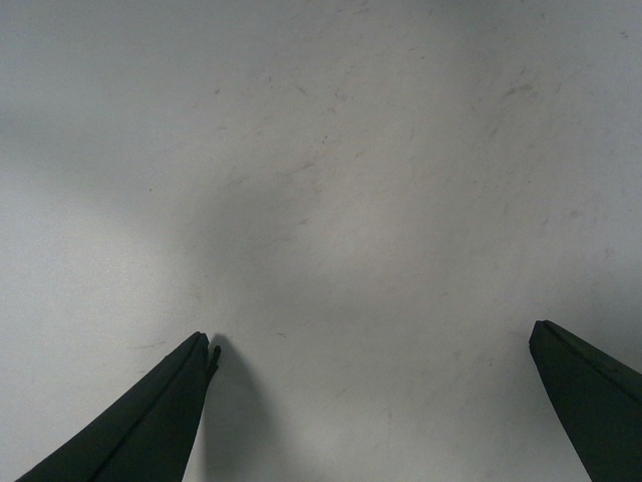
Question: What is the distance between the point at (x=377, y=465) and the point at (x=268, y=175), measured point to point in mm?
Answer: approximately 77 millimeters

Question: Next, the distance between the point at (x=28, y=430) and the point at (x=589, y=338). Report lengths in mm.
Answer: approximately 140 millimeters

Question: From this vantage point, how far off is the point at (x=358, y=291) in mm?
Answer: approximately 101 millimeters

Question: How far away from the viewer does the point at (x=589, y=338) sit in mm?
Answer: approximately 97 millimeters

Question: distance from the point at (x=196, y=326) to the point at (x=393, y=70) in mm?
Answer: approximately 87 millimeters

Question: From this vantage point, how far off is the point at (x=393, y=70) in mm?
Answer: approximately 110 millimeters

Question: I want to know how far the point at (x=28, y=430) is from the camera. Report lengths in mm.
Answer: approximately 98 millimeters

